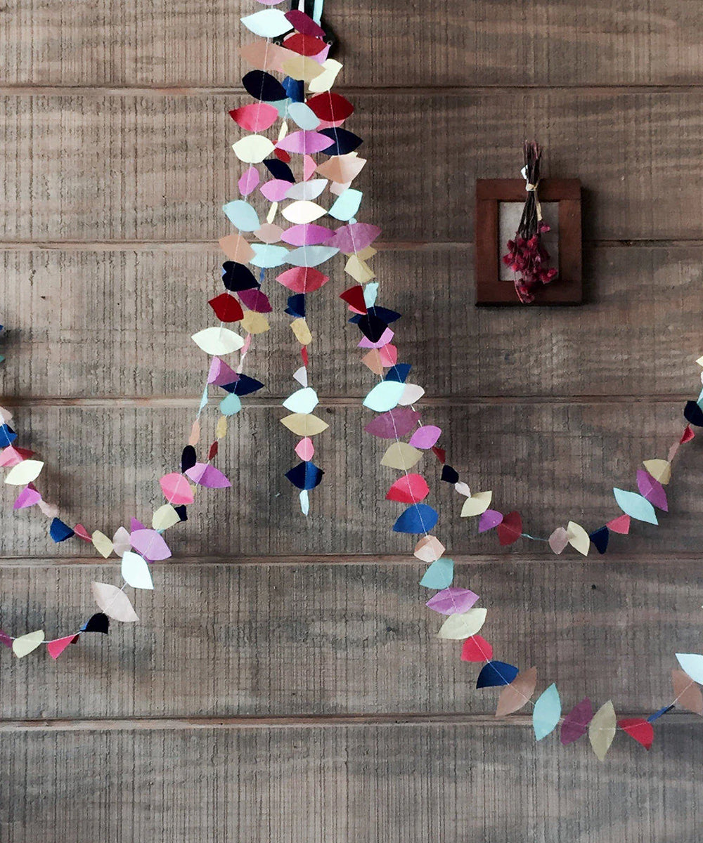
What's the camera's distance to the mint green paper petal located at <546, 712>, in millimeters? 1022 mm.
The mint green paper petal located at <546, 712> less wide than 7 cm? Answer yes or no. Yes.
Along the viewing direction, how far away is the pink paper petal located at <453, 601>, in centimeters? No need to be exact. Maybe 104 cm.
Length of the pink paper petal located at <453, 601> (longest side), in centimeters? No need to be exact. Probably 6 cm.
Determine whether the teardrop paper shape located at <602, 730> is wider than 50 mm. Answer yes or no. No.
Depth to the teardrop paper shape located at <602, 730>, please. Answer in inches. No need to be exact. It's about 41 in away.
